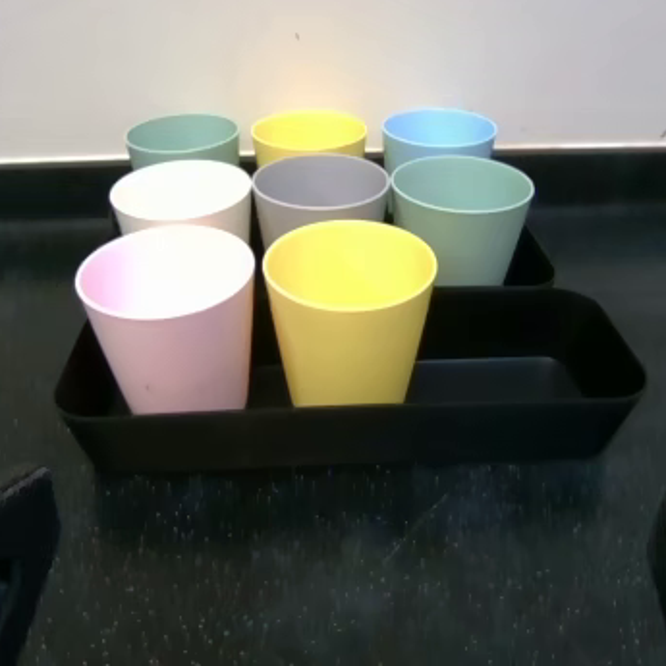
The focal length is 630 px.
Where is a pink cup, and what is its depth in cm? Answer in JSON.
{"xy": [165, 319], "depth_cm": 23.7}
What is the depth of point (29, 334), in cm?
37.8
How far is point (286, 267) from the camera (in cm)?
28.6
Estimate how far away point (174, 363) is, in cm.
25.3
